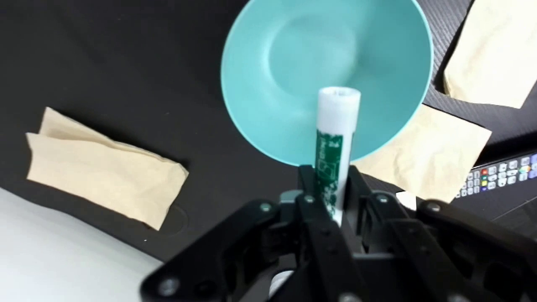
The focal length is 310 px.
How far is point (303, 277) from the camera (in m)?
0.087
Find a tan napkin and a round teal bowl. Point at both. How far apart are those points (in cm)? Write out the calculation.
Tan napkin: pixel (97, 168), depth ~ 35.9 cm
Round teal bowl: pixel (306, 45), depth ~ 29.7 cm
Difference in the image plane ~ 26.6 cm
Depth difference = 35.9 - 29.7 = 6.2 cm
Total distance = sqrt(difference in the image plane**2 + depth difference**2) = sqrt(26.6**2 + 6.2**2) = 27.3 cm
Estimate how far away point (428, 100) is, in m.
0.344
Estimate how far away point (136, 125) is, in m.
0.336
